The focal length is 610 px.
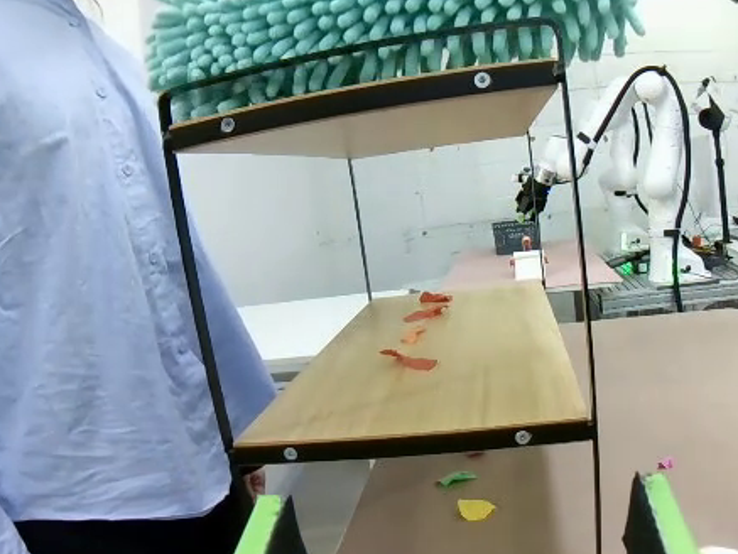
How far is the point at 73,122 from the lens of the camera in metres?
0.47

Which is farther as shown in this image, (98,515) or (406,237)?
(406,237)

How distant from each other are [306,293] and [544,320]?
9.270ft

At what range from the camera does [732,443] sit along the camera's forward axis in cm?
52.9

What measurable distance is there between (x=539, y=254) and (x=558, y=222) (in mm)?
1012

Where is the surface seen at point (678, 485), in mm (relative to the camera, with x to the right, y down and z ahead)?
(277, 186, 480)

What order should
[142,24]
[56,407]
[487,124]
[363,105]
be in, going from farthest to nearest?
[142,24] > [56,407] > [487,124] > [363,105]

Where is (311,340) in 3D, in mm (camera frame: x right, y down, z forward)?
(-120, 131, 1268)

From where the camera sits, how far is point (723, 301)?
1828 mm

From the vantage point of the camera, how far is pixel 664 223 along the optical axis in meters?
1.90

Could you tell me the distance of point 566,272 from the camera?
202.7 cm

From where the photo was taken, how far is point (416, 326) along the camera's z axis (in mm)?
541

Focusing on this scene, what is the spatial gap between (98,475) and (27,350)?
0.396 ft

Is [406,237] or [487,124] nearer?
[487,124]

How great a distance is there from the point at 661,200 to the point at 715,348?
46.82 inches

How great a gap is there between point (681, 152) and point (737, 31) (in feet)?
7.11

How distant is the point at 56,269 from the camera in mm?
452

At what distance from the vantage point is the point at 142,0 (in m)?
1.95

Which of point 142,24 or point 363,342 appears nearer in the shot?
point 363,342

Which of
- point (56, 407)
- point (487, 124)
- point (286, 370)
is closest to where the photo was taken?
point (487, 124)

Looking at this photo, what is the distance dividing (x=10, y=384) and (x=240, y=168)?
2.31 meters

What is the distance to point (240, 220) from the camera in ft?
8.53

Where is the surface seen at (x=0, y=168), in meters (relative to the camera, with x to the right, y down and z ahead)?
(-0.291, -0.089, 0.419)
